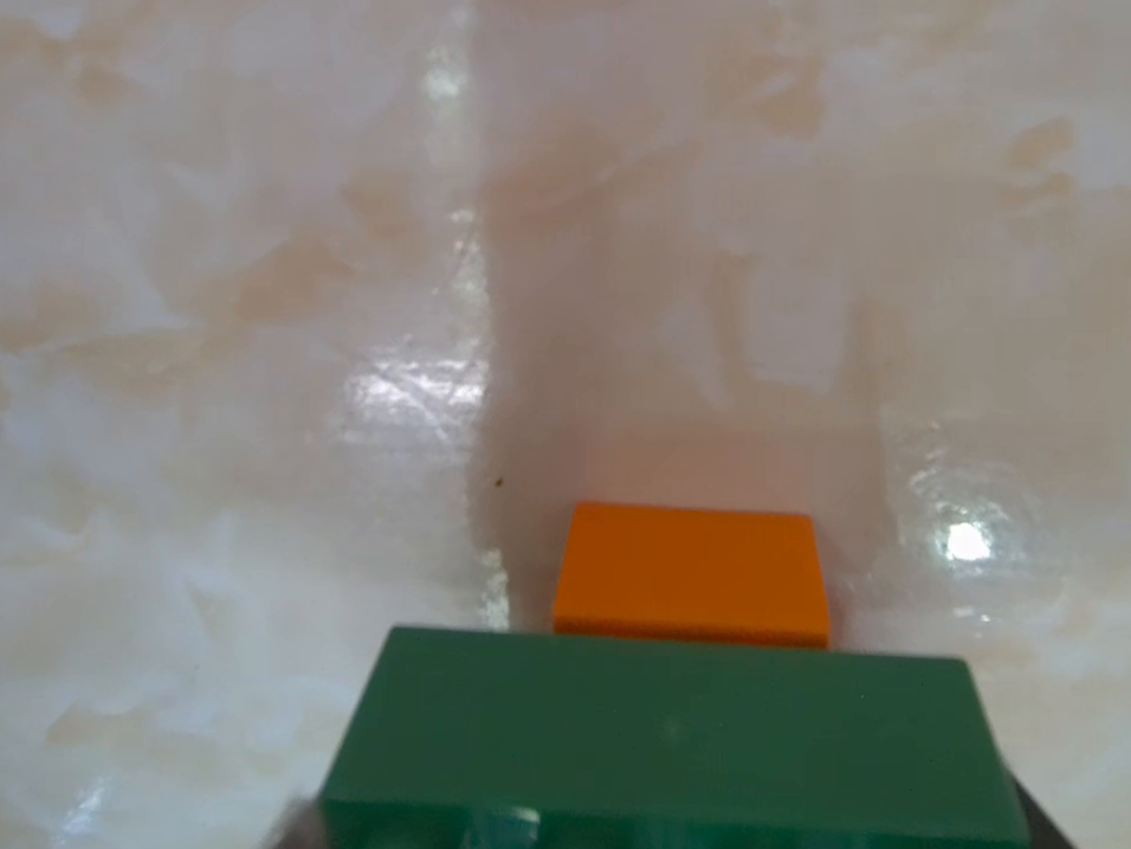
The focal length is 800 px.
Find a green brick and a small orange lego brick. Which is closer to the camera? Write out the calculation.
Green brick: pixel (718, 809), depth ~ 6.7 cm
Small orange lego brick: pixel (710, 577), depth ~ 9.1 cm
Comparison: 6.7 < 9.1
Answer: green brick
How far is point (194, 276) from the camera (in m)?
0.088
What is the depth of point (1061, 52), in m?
0.076
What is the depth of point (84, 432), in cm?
9.7
